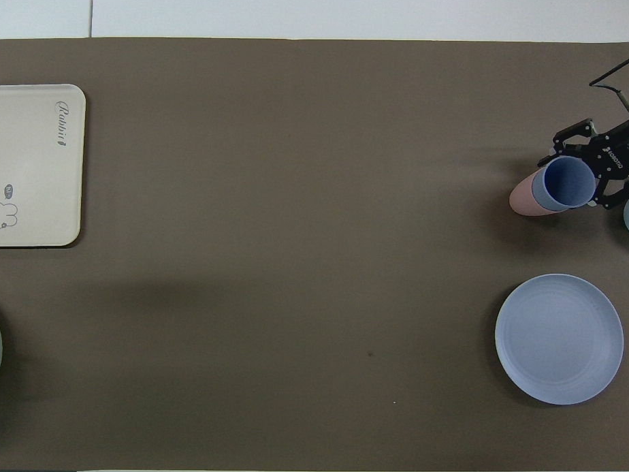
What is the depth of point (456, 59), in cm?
89.4
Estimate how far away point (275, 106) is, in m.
0.887
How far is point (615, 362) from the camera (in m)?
0.811
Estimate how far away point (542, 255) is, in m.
0.851
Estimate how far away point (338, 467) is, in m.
0.812
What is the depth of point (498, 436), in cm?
81.5
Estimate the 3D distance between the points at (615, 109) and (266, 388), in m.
0.836
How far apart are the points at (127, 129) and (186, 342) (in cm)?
41.4
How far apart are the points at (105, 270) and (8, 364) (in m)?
0.232
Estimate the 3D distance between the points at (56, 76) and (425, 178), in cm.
72.3
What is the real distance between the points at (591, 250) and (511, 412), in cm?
32.7
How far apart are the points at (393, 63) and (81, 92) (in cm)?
59.4
